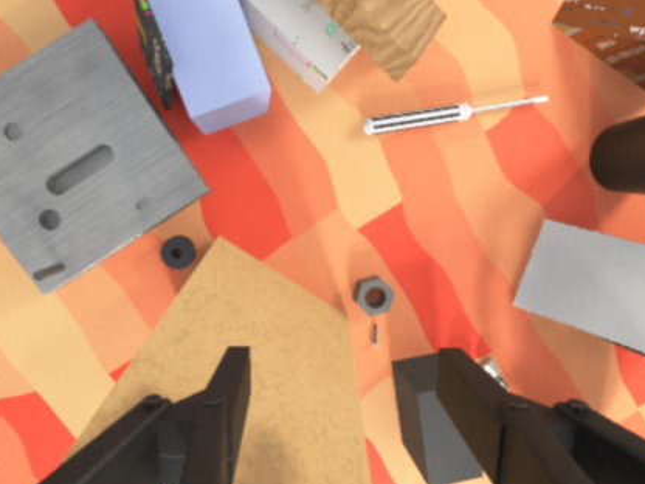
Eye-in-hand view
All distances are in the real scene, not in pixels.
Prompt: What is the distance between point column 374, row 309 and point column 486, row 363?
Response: 103 mm

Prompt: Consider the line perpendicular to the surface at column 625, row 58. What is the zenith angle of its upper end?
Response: 90 deg

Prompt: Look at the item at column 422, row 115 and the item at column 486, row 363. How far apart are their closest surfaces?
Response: 183 mm

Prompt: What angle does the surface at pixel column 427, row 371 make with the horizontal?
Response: 90 deg

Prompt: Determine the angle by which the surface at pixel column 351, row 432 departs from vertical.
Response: 16 deg

